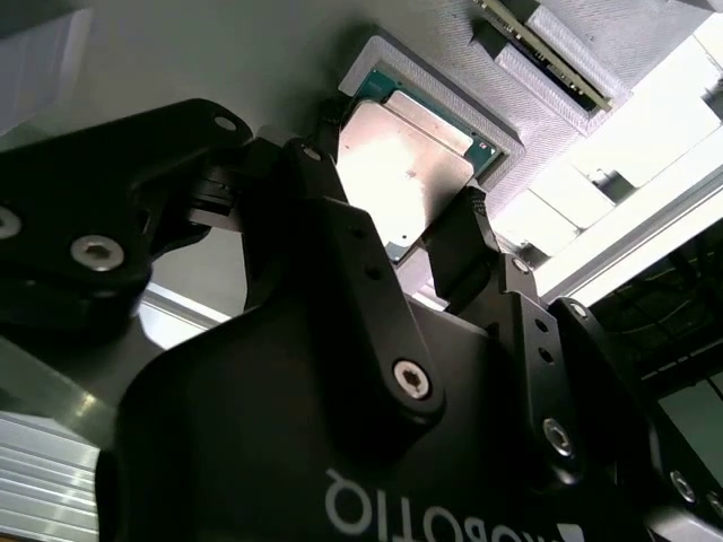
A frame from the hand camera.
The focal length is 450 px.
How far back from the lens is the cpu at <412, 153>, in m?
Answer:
0.137 meters
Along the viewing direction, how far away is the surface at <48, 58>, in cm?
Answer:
12.3 centimeters
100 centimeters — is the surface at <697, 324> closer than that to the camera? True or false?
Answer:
false
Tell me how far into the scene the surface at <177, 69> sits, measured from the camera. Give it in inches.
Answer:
5.3 inches
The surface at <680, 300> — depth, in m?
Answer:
1.306 meters
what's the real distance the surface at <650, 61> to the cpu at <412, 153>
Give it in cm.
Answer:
7.3 centimeters
